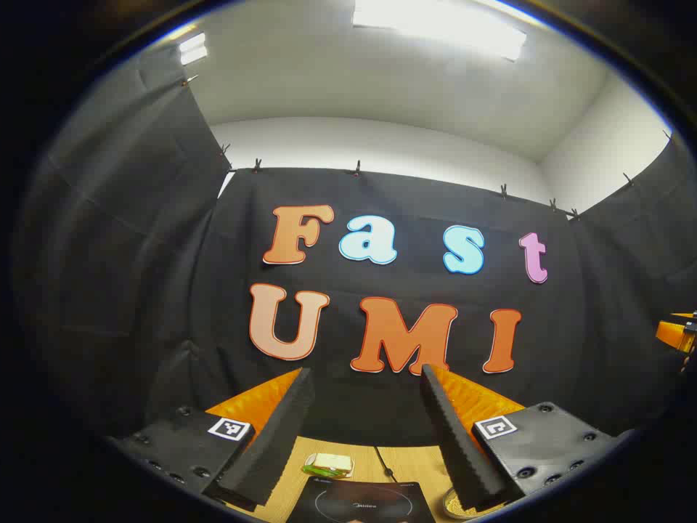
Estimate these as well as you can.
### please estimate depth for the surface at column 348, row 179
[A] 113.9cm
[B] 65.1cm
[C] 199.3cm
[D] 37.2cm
A

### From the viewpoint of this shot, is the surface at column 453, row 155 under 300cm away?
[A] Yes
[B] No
A

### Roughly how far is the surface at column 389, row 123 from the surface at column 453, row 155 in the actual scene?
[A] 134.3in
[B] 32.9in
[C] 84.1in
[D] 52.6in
B

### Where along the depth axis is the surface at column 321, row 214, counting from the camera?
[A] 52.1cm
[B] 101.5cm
B

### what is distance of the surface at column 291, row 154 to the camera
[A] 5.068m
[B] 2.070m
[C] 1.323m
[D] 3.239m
B

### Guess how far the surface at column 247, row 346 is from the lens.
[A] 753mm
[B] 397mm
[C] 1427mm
A

